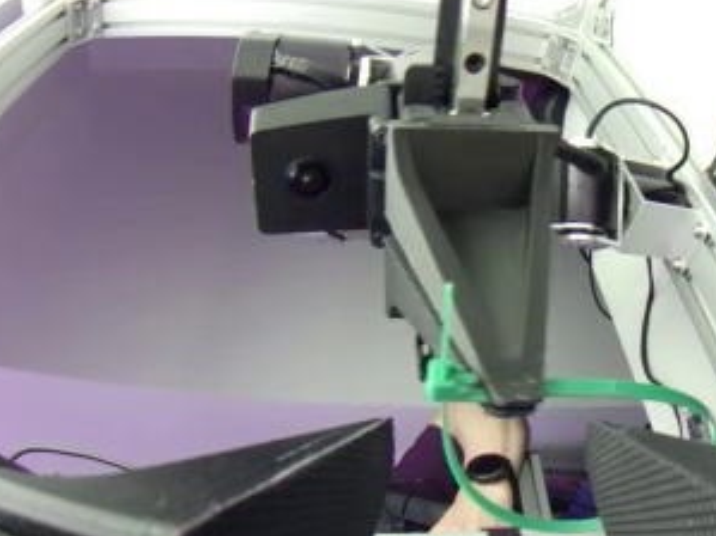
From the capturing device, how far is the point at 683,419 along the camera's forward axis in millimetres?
411

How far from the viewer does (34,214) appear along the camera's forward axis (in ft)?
5.809

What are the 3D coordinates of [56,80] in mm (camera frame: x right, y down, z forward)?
(-1615, -942, 2387)

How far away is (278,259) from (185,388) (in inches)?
21.05

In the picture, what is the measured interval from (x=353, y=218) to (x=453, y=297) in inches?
3.50

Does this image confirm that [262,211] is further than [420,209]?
Yes

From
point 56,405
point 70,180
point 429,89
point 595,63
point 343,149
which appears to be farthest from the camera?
point 70,180

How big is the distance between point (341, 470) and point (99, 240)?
186.5 centimetres

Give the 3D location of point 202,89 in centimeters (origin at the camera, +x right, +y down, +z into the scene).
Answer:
(-77.4, -83.2, 243.6)

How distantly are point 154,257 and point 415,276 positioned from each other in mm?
1694

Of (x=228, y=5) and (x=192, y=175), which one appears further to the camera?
(x=192, y=175)

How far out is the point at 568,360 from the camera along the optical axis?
155.0 centimetres

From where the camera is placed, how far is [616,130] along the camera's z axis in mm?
549

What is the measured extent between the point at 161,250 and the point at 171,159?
19.38 inches

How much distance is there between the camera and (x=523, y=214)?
157 mm

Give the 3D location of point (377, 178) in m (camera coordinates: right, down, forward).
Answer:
(0.006, -0.030, 0.181)

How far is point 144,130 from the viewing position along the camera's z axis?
217.2 centimetres

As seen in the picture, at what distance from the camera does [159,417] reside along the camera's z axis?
4.602 ft

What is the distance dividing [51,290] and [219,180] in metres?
0.744

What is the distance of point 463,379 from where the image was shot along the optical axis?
112 millimetres

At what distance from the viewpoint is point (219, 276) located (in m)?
1.678

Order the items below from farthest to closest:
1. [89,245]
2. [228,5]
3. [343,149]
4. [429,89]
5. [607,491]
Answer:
1. [89,245]
2. [228,5]
3. [343,149]
4. [429,89]
5. [607,491]

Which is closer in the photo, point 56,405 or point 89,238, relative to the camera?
point 56,405
